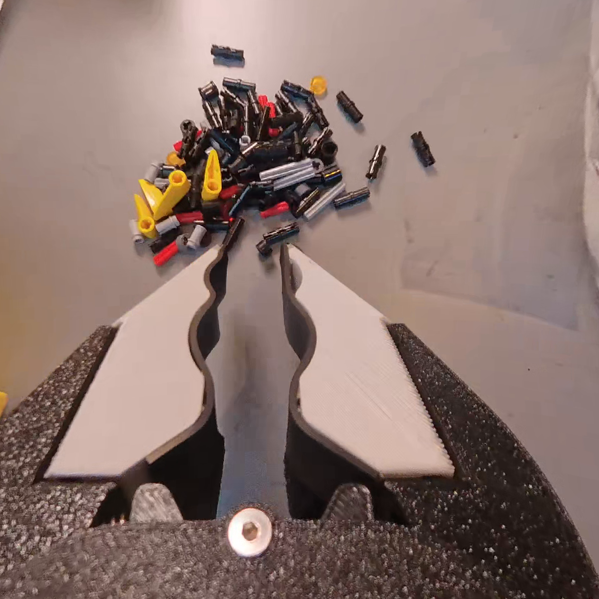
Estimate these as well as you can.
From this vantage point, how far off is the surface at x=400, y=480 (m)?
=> 0.066
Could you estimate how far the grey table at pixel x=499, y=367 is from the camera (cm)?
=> 16.7
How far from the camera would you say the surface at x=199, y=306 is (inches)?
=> 3.9
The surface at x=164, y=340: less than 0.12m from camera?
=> Yes.
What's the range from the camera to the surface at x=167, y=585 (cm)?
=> 4.6
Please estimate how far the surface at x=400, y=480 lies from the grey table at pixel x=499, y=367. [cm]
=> 12.0
